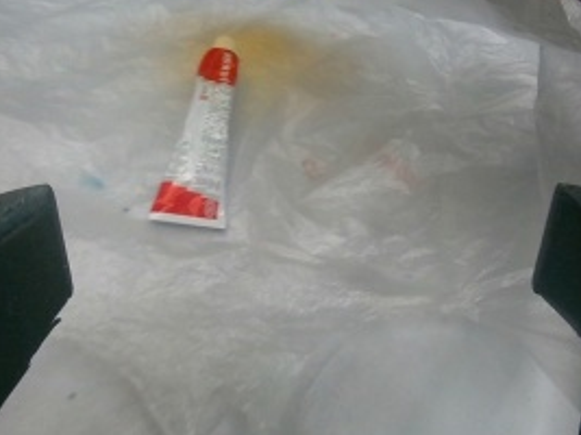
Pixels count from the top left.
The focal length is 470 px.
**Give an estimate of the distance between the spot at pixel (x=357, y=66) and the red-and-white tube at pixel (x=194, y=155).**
13.8 centimetres

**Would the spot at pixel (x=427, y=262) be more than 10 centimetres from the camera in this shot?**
Yes

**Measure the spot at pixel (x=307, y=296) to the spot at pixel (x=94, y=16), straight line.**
22.6 centimetres

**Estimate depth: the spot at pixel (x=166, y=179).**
21.7 centimetres

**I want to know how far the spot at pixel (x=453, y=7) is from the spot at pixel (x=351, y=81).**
14.3 centimetres

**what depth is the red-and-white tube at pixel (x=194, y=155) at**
22.6 centimetres

